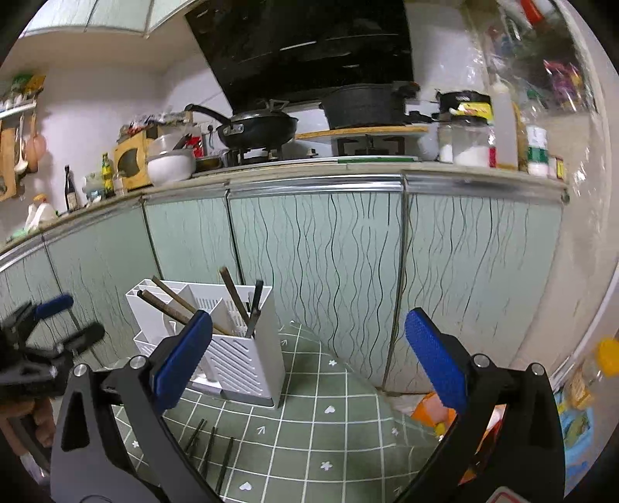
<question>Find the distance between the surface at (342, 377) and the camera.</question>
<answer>about 35.8 centimetres</answer>
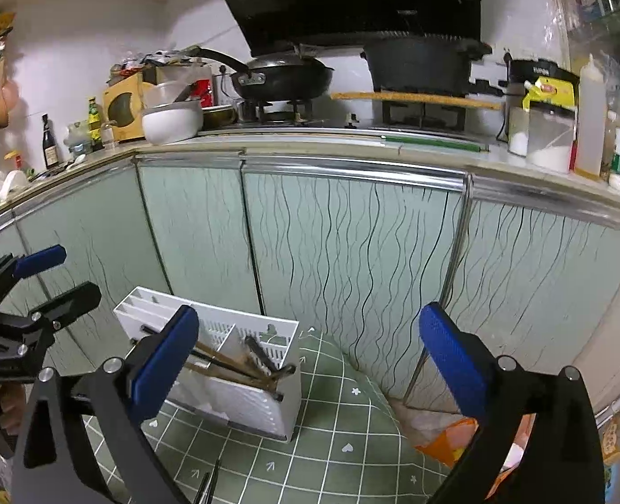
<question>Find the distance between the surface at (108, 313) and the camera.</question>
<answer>about 72.3 centimetres</answer>
